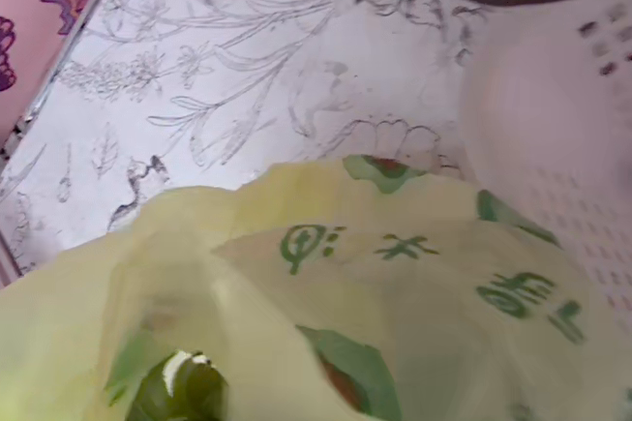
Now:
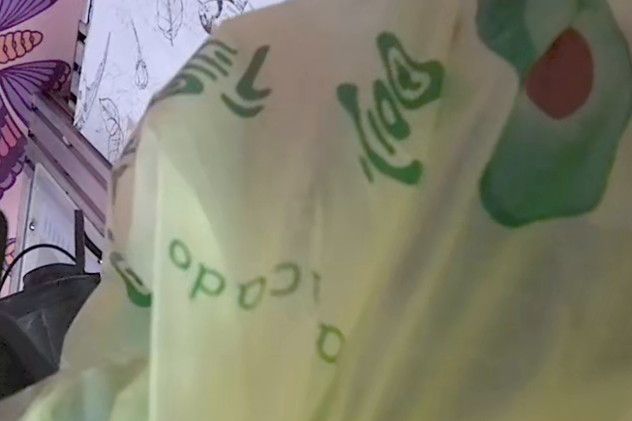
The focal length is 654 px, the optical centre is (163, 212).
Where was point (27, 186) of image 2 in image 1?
out of view
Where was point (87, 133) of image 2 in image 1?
out of view
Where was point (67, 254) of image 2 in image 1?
out of view
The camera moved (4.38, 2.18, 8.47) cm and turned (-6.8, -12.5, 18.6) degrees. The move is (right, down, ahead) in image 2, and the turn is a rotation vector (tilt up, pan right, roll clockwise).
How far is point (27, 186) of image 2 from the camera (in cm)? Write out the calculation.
Match in image 1: out of view, so can't triangulate
Depth by eye ~ 74.4 cm
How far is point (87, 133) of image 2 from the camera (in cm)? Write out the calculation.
Match in image 1: out of view, so can't triangulate
Depth by eye ~ 62.5 cm
